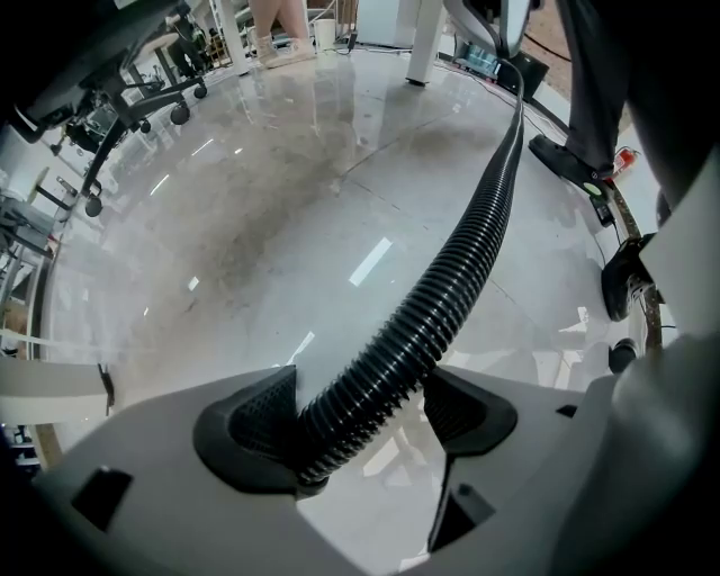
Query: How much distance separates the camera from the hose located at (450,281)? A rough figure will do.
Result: 10 cm
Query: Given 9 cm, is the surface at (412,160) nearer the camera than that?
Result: No
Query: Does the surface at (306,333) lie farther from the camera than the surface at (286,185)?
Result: No
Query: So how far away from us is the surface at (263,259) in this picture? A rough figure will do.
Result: 12 cm
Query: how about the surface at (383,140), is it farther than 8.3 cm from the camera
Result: Yes
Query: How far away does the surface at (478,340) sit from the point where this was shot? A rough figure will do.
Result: 11 cm
